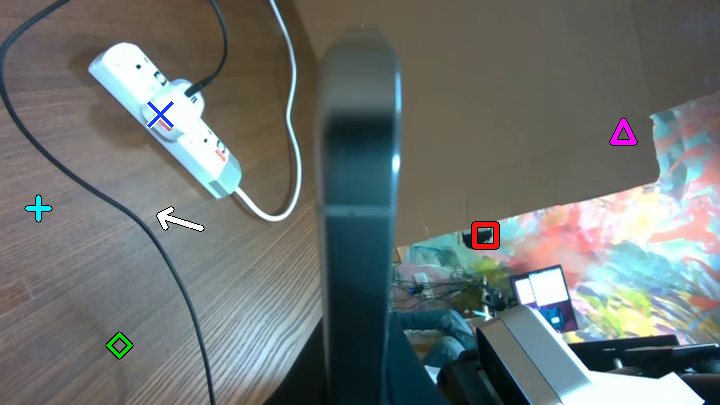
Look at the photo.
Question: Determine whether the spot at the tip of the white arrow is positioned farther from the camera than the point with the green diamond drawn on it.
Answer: yep

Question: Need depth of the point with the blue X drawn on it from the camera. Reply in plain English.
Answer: The camera is separated from the point with the blue X drawn on it by 15 in.

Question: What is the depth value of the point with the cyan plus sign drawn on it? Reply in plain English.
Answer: Seen from the camera, the point with the cyan plus sign drawn on it lies at a depth of 12 in.

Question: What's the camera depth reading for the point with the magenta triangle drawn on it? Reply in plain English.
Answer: Seen from the camera, the point with the magenta triangle drawn on it lies at a depth of 31 in.

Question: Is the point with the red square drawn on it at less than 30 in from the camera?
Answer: nope

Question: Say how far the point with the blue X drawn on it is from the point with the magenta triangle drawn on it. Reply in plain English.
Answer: The real-world distance between the point with the blue X drawn on it and the point with the magenta triangle drawn on it is approximately 35 in.

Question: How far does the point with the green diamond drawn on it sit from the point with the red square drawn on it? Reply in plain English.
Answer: Measured in 3D, the distance from the point with the red square drawn on it to the point with the green diamond drawn on it is 51 in.

